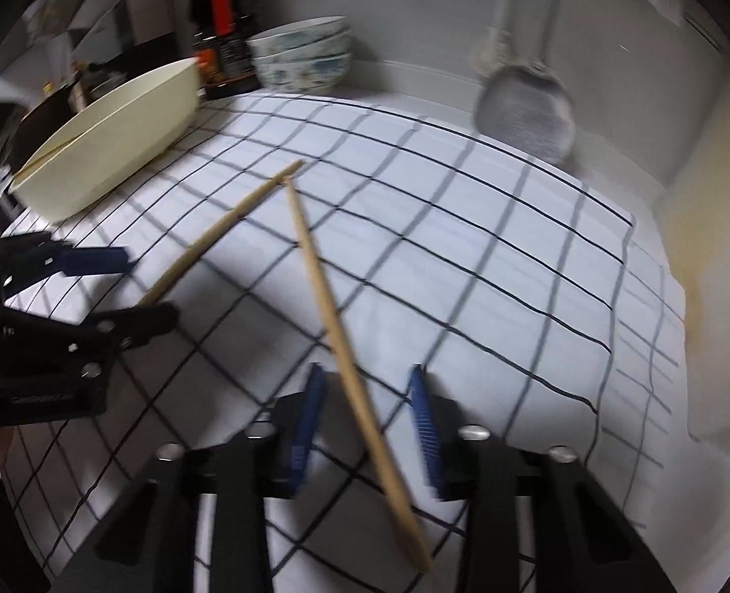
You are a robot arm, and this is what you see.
Question: What distance separates the spot at <582, 267> from the camera? Round it.
Answer: 16 cm

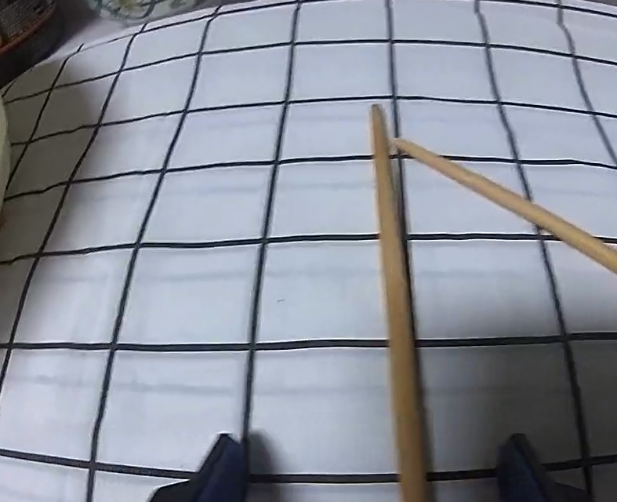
Question: What distance separates the spot at <590, 412> from the camera? Round it.
Answer: 11 cm

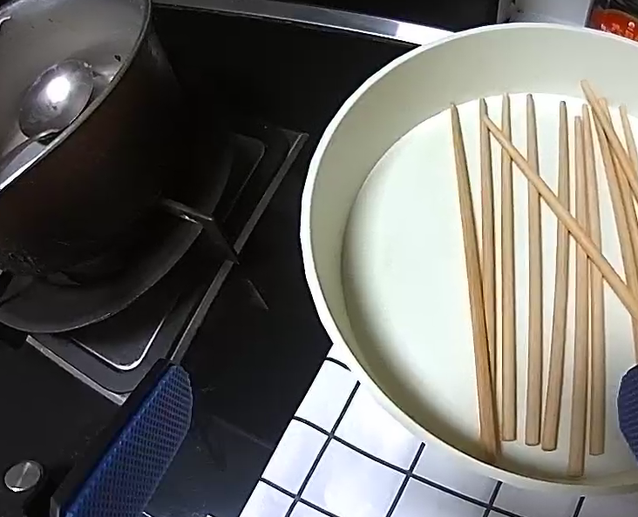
Question: What distance separates the spot at <179, 280> from the camera? Round it.
Answer: 34 cm

